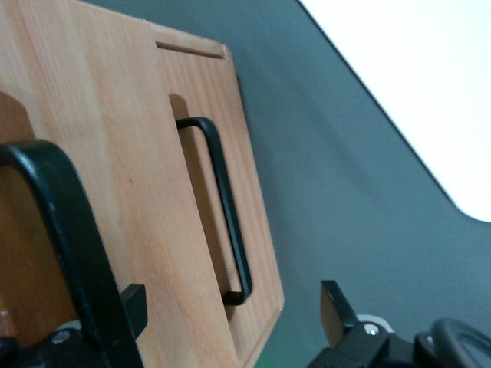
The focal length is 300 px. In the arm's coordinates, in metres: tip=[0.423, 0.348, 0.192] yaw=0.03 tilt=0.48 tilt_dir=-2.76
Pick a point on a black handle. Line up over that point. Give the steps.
Black handle: pixel (44, 166)
Spot straight below the gripper: (322, 182)
Error right in the picture ≈ -0.021 m
Error up in the picture ≈ 0.077 m
Picture right, in the arm's axes = (cos(yaw), sin(yaw)) = (cos(0.03), sin(0.03)) = (1.000, 0.030)
Picture up, in the arm's axes = (-sin(yaw), cos(yaw)) = (-0.030, 1.000)
Move = error right × picture right + error up × picture up = -0.021 × (1.000, 0.030) + 0.077 × (-0.030, 1.000) = (-0.023, 0.076) m
New position = tip + move = (0.423, 0.348) + (-0.023, 0.076) = (0.400, 0.424) m
Length of the move = √((-0.023)² + 0.076²) = 0.079 m
Already lined up (within 0.02 m)? 0.079 ≥ 0.02, so no
